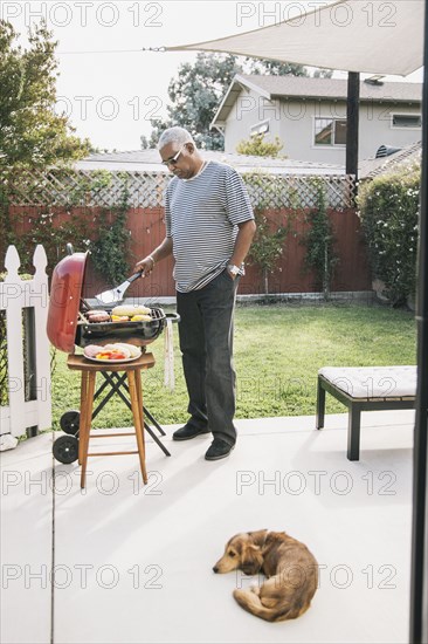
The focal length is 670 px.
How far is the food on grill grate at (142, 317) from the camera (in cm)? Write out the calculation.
Edges: (131, 318), (152, 318)
Real size ≈ 10.5 cm
Size in the image = 152 - 131 = 21 px
Depth = focal length × real size / size in the image = 670 × 10.5 / 21 = 335.0 cm
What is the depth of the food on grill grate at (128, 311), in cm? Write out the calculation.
Edges: (111, 310), (150, 310)
Real size ≈ 20.2 cm
Size in the image = 150 - 111 = 39 px
Depth = focal length × real size / size in the image = 670 × 20.2 / 39 = 347.0 cm
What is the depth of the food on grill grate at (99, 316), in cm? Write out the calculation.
Edges: (86, 316), (110, 315)
Real size ≈ 11.9 cm
Size in the image = √((110 - 86)² + (316 - 315)²) = 24 px
Depth = focal length × real size / size in the image = 670 × 11.9 / 24 = 332.2 cm
